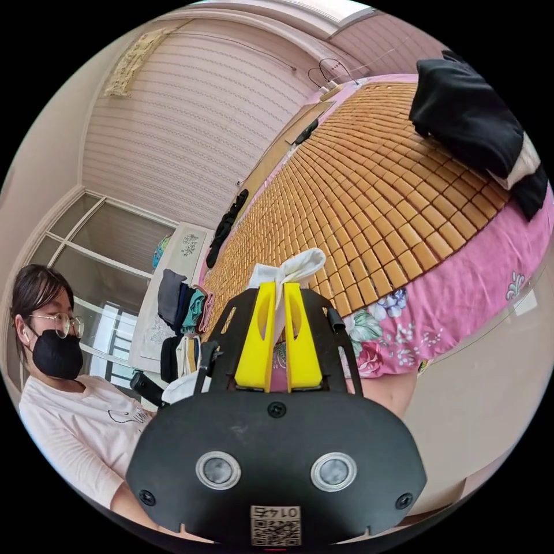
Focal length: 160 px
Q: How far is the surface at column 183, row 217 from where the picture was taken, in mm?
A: It's 1875 millimeters away.
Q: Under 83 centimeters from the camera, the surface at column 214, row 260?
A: No
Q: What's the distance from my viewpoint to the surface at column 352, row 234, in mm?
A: 256 millimeters, roughly.
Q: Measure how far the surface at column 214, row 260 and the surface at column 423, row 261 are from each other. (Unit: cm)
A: approx 136.6 centimeters
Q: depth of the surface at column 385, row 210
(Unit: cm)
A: About 21.1 centimeters.
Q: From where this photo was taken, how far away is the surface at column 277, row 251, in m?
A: Estimated at 0.452 meters.
